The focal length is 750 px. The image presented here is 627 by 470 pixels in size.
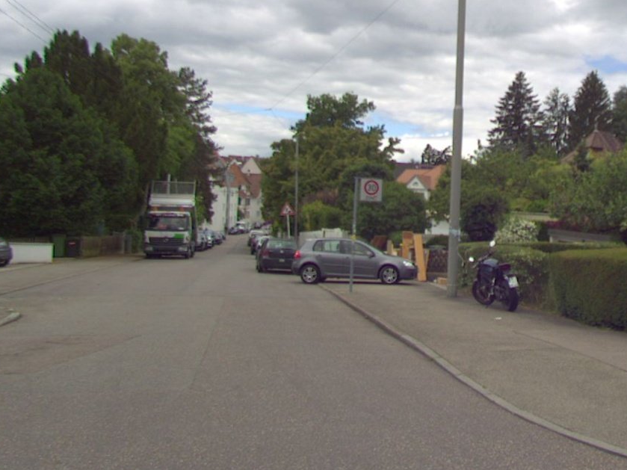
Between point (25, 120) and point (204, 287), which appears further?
point (25, 120)

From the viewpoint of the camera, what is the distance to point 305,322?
12.8 meters

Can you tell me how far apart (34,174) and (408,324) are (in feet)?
90.1

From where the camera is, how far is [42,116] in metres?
36.1

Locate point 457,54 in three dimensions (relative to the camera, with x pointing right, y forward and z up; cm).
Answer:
(352, 1780, 430)

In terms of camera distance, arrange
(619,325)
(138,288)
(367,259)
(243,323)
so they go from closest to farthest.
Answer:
1. (619,325)
2. (243,323)
3. (138,288)
4. (367,259)

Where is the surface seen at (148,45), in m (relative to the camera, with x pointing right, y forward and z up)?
(-15.41, 75.70, 17.81)

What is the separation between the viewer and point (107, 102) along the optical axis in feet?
148

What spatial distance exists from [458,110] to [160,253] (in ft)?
89.7

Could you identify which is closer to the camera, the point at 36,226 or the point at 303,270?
the point at 303,270

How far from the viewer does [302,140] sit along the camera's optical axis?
6978 centimetres

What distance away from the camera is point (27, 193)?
116 ft

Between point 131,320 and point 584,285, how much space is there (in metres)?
7.43

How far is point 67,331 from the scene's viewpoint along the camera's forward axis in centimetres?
1127

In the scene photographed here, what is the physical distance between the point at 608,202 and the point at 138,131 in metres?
31.5

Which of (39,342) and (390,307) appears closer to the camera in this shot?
(39,342)

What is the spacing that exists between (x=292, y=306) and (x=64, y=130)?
23.8 metres

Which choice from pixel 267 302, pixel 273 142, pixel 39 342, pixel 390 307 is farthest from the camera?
pixel 273 142

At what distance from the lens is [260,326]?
12053mm

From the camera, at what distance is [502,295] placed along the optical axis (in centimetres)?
1429

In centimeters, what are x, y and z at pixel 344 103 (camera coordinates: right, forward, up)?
(321, 7473, 1271)

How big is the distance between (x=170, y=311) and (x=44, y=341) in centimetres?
391

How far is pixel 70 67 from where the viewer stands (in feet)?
150
